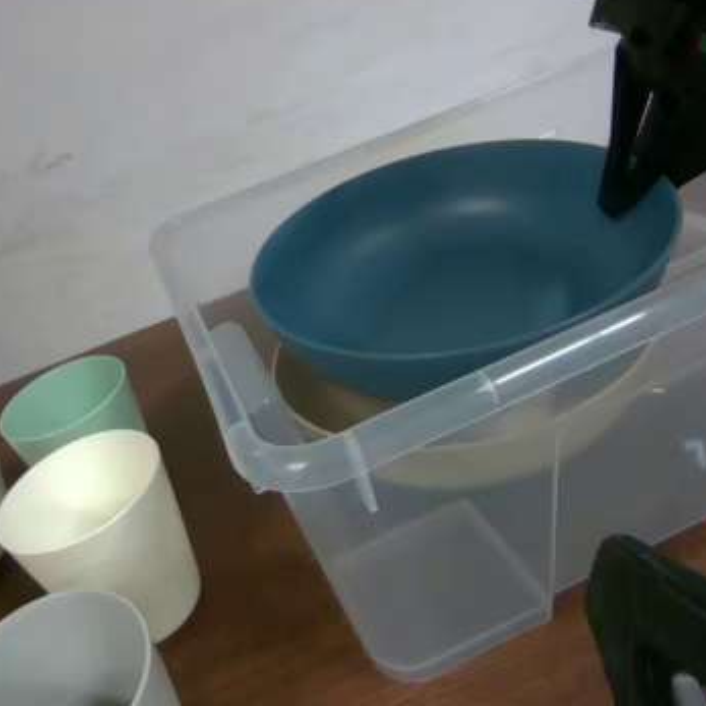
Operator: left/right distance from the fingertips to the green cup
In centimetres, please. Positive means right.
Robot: -12.3
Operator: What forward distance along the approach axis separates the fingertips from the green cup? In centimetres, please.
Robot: 27.4
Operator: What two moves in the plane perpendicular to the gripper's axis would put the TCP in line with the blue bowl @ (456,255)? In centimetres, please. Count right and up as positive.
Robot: (9.6, -4.5)
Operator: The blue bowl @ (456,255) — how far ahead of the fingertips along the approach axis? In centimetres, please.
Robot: 27.6
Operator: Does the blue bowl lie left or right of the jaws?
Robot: right
